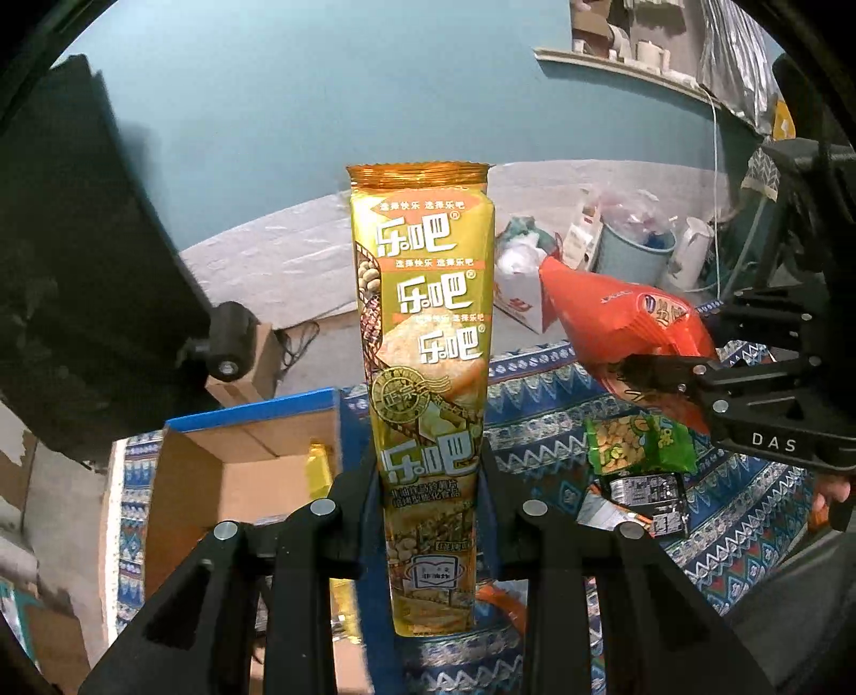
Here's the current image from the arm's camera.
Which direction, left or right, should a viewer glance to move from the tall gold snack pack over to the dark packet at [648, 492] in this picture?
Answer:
Right
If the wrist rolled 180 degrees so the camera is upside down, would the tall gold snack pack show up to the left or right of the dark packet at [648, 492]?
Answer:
Right
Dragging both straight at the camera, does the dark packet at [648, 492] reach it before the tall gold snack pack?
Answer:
No
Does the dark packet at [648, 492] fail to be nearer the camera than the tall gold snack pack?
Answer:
Yes
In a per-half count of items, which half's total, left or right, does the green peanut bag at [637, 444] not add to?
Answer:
Left
